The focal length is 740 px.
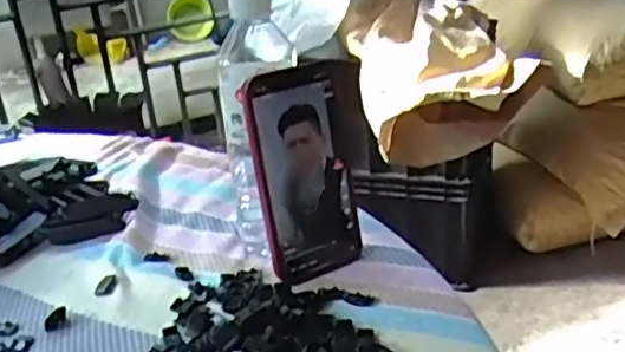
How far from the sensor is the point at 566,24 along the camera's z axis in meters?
1.957

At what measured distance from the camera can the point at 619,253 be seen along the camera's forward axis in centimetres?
204.4

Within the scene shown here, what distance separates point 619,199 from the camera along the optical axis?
6.675 ft

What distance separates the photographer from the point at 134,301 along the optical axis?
561 mm

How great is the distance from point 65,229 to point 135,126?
6.703ft

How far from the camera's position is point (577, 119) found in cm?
214.7

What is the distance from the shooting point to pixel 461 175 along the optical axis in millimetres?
1878

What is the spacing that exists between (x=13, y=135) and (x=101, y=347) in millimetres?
547

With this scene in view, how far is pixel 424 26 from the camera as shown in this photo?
1.803 m

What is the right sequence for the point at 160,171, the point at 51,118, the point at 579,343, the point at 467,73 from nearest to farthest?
the point at 160,171 < the point at 467,73 < the point at 579,343 < the point at 51,118

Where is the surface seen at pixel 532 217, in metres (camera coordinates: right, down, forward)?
(0.602, 0.115, 2.033)

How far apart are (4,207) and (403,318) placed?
0.392 metres

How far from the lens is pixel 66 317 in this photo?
0.554 m

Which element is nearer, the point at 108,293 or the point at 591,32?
the point at 108,293

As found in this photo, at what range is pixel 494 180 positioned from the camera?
6.654ft

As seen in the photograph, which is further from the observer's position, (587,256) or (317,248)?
(587,256)

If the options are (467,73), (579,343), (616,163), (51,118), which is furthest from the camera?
(51,118)

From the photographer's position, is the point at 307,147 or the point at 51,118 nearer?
the point at 307,147

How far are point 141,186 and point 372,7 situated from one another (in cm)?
129.9

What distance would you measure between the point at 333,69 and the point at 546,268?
31.92 inches

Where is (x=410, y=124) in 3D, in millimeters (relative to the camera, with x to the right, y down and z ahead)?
(215, -113, 1624)

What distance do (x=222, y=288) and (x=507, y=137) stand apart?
2013 mm

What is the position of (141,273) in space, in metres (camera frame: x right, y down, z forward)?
(-0.139, 0.079, 0.596)
